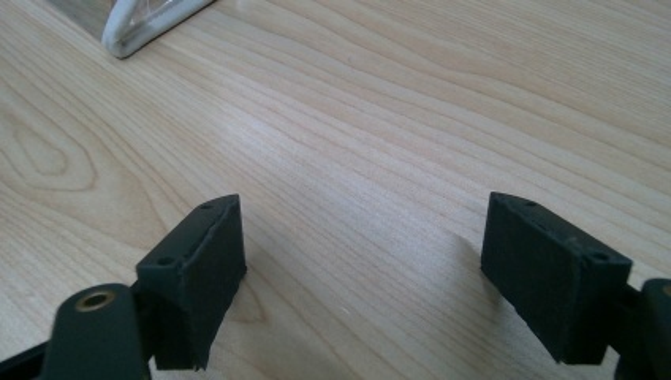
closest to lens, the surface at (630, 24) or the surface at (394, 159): surface at (394, 159)
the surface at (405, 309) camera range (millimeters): 98
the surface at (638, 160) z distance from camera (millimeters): 123
